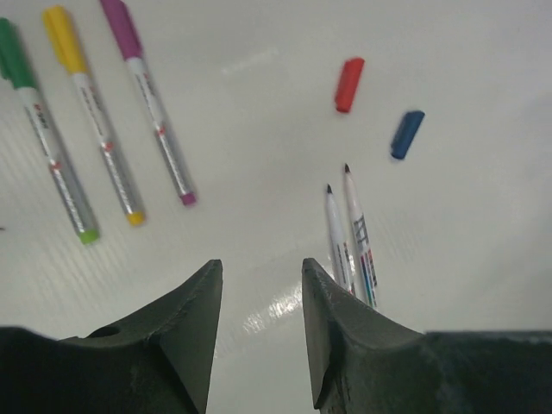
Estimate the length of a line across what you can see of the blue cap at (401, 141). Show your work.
True span ≈ 4.3 cm
Opposite edges: (393, 158), (416, 110)
Span in the image = √((416 - 393)² + (158 - 110)²) = 53 px
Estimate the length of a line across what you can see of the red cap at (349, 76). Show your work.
True span ≈ 4.3 cm
Opposite edges: (339, 111), (355, 57)
Span in the image = √((355 - 339)² + (111 - 57)²) = 56 px
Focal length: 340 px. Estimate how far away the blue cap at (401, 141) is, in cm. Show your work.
Depth = focal length · true span / span in the image = 340 · 4.3 / 53 = 27.6 cm
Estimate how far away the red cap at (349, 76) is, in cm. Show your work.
Depth = focal length · true span / span in the image = 340 · 4.3 / 56 = 26.1 cm
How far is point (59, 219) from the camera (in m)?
0.210
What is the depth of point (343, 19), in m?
0.258
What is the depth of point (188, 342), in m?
0.088
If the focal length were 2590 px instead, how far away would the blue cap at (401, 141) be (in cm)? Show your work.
Depth = focal length · true span / span in the image = 2590 · 4.3 / 53 = 210.1 cm
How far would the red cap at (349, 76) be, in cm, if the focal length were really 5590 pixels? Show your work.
Depth = focal length · true span / span in the image = 5590 · 4.3 / 56 = 429.2 cm
